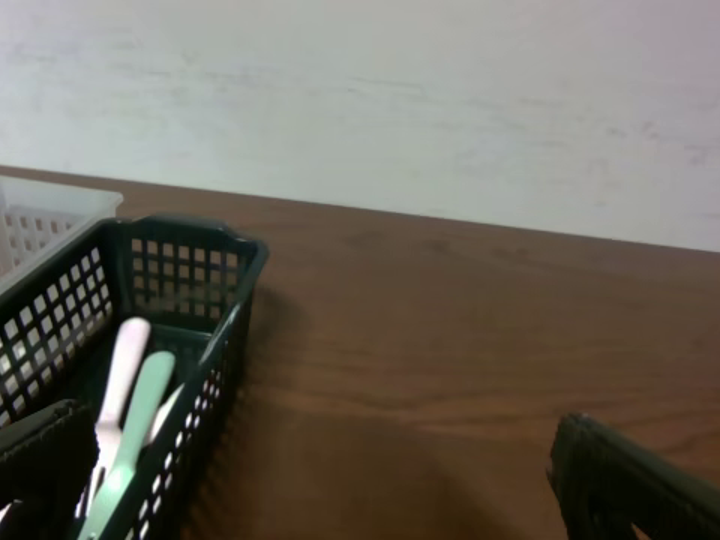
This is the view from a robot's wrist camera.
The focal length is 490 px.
[request] Work out how far the surface at (32, 389) is from the camera's viewpoint. Answer in m. Number only.
[reply] 0.290
[request] Between the surface at (291, 321) and the surface at (153, 153), how much farther out is the latter? Answer in m. Number only.
[reply] 0.186
[request] If you measured straight from the surface at (32, 389) to the surface at (153, 153) with a ruler, what would you get? Answer in m. Number only.
[reply] 0.388
[request] Distance, the surface at (32, 327) to the surface at (291, 321)? Answer in m. Number only.
[reply] 0.196
[request] quick q: the surface at (15, 503) farther from cam than the surface at (32, 327)?
[reply] no
[request] If I'm looking through this camera, how far away is the surface at (443, 108)? Answer in m. Number only.
[reply] 0.569
[request] Please report the distance between the lens and the surface at (510, 123). Answer in m. Number only.
[reply] 0.577
